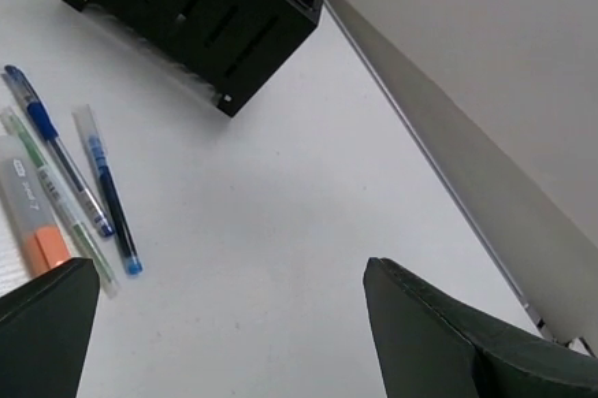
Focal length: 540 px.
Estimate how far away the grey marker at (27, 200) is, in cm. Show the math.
Real span ≈ 2.6 cm
Edge pixels: (6, 210), (44, 194)
Apparent span = √((44 − 6)² + (210 − 194)²) = 41 px
Depth = focal length × real span ÷ apparent span = 540 × 2.6 ÷ 41 = 34.2 cm
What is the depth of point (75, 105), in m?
0.42
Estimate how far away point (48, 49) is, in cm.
43.2
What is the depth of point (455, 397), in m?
0.09
